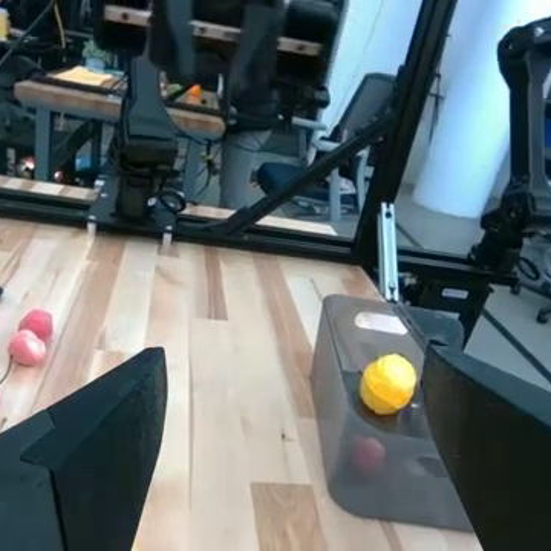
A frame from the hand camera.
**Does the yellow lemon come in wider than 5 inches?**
No.

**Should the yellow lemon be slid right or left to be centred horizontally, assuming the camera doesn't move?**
Left.

